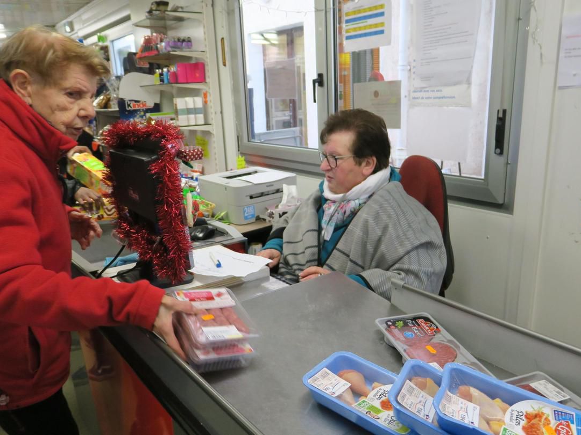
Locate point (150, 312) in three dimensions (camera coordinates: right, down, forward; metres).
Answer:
(-0.27, 0.18, 0.83)

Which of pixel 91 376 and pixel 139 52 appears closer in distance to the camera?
pixel 91 376

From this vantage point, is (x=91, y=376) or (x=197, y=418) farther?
(x=91, y=376)

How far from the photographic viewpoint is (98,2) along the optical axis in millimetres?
5408

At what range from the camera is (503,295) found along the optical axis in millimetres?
1970

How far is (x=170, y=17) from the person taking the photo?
3514 mm

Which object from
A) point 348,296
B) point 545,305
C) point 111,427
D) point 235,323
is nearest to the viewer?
point 235,323

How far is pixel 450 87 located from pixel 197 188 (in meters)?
1.50

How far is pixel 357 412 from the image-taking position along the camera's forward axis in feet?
2.34

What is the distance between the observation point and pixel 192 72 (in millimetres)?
3423

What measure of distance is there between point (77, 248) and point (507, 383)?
1675 millimetres

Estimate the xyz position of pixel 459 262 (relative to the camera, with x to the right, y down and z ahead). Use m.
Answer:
(0.82, 0.22, 2.12)

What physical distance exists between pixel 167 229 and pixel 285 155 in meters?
2.04

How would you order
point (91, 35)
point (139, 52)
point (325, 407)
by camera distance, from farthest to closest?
point (91, 35) > point (139, 52) > point (325, 407)

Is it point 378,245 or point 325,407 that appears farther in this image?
point 378,245

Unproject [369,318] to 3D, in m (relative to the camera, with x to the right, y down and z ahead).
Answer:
(0.20, 0.25, 1.09)

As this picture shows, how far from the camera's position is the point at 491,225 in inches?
76.6

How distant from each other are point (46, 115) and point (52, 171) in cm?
17

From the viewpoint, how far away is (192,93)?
3675 mm

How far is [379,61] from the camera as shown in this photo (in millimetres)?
2332

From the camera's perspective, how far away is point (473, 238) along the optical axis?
6.67 feet

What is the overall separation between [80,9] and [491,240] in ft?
20.6

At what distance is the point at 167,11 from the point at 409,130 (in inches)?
85.9
